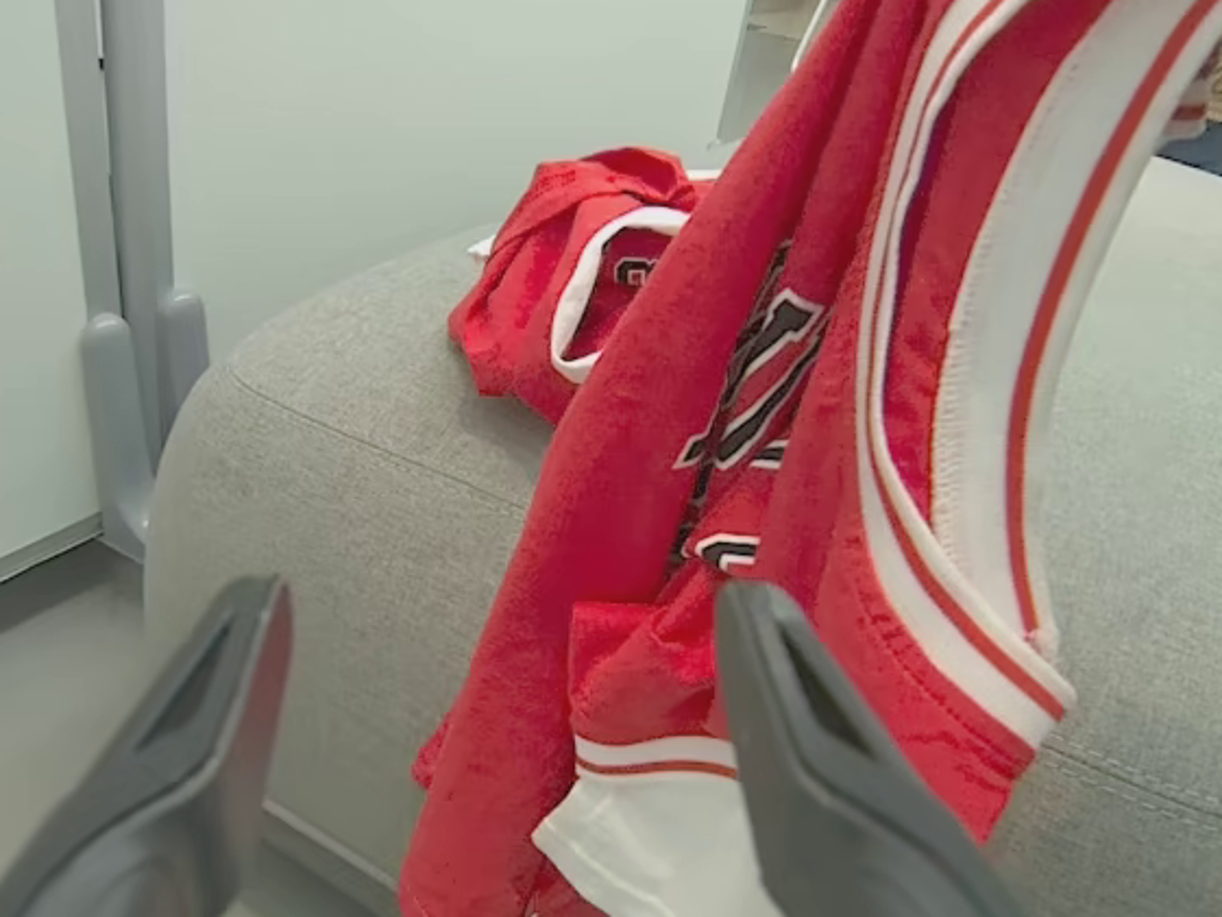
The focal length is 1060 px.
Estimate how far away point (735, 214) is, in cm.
24.7
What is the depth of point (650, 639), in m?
0.306
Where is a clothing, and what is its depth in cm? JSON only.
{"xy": [765, 397], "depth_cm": 27.1}
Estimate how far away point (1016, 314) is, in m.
0.202
